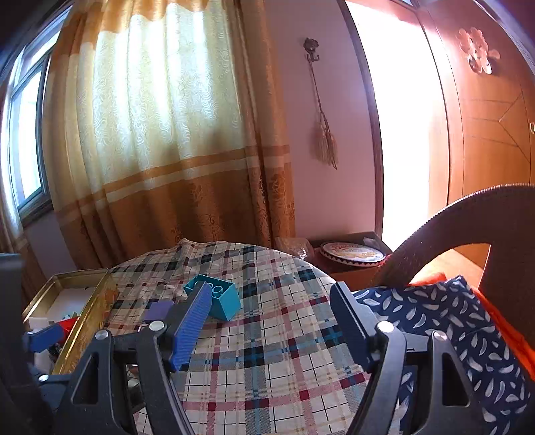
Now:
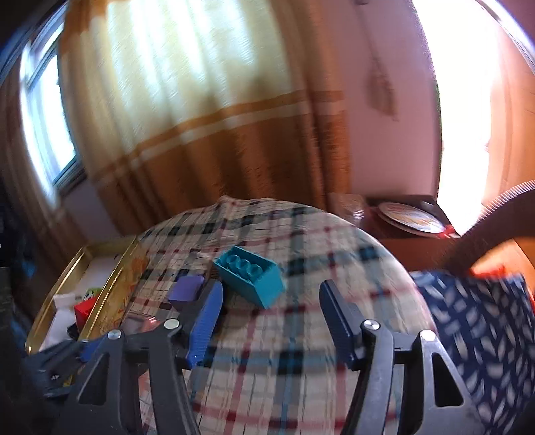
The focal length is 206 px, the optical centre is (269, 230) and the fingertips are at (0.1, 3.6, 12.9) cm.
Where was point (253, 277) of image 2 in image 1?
[218, 294]
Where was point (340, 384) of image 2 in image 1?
[297, 367]
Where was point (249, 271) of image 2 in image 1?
[214, 290]
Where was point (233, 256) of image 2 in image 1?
[199, 281]
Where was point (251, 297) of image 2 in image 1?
[216, 312]
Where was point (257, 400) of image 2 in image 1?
[231, 390]
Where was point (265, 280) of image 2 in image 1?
[228, 297]
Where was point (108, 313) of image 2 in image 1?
[86, 333]
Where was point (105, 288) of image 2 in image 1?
[83, 310]
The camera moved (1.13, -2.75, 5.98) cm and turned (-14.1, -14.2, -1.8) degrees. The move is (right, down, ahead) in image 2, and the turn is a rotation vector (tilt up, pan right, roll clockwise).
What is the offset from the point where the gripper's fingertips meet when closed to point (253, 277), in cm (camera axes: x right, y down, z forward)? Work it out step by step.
Same point in image 1: (218, 294)
Lens distortion: too large to triangulate
Estimated depth: about 18.1 cm
Right of the camera = (x - centre x) * depth / focal length = (253 - 269) * 18.1 / 206 = -1.4 cm
Down from the camera = (y - centre y) * depth / focal length = (277 - 230) * 18.1 / 206 = 4.1 cm
From the fingertips = (right, down, depth) - fingertips = (-1.4, 4.1, 18.1) - (0.1, 3.6, 12.9) = (-1.5, 0.5, 5.2) cm
Is that point where the fingertips would close? no
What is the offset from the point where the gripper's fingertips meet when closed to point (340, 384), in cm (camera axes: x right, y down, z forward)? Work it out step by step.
Same point in image 1: (297, 367)
Lens distortion: too large to triangulate
Estimated depth: about 11.1 cm
Right of the camera: about 5.1 cm
Down from the camera: about 11.1 cm
From the fingertips = (right, down, depth) - fingertips = (5.1, 11.1, 11.1) - (0.1, 3.6, 12.9) = (5.0, 7.5, -1.8) cm
Is that point where the fingertips would close? no
